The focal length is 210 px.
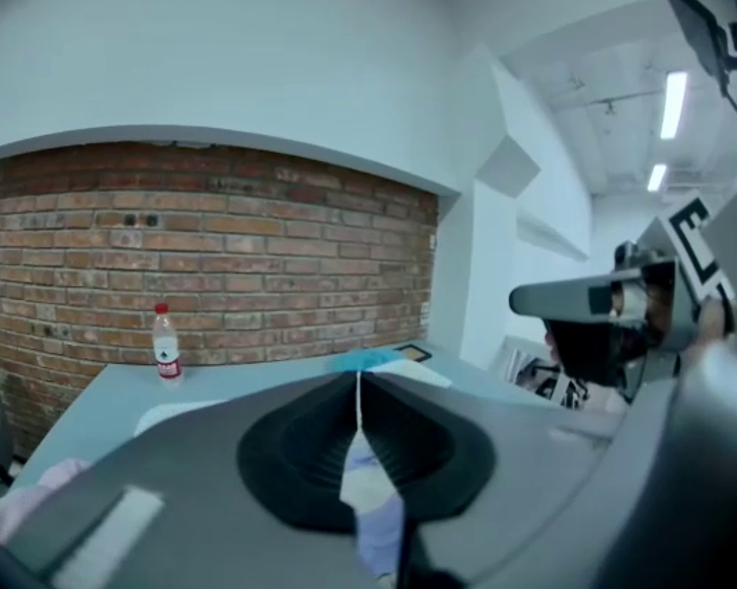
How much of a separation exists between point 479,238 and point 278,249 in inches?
30.20

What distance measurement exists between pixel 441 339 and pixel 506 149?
2.791 ft

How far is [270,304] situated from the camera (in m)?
0.62

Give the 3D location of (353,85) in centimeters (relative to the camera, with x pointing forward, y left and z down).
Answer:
(46.6, 3.4, -64.8)

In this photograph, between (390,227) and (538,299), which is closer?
(538,299)

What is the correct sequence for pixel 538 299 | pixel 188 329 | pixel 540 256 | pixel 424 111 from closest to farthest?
pixel 538 299
pixel 188 329
pixel 424 111
pixel 540 256

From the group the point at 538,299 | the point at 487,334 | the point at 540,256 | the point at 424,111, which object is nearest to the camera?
the point at 538,299

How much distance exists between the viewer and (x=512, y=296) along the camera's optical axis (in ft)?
0.52

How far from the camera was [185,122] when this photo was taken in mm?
286

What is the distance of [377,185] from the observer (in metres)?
0.73

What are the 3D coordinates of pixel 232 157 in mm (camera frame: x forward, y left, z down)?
(465, 397, -397)

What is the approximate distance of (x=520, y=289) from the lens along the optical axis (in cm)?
15.3

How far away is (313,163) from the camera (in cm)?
59.1

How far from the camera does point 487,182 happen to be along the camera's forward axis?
0.78m

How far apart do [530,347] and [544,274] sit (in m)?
1.47

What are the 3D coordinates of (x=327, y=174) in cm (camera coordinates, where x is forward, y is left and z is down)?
(62.3, 13.5, -40.2)

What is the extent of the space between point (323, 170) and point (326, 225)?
191mm

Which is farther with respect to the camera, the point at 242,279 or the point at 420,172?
the point at 420,172

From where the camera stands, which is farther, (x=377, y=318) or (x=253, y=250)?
(x=377, y=318)

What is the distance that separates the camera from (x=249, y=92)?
338 millimetres

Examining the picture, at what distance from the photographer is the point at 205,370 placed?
526 millimetres

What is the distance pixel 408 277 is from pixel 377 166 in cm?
46.4

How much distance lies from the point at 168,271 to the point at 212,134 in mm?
397
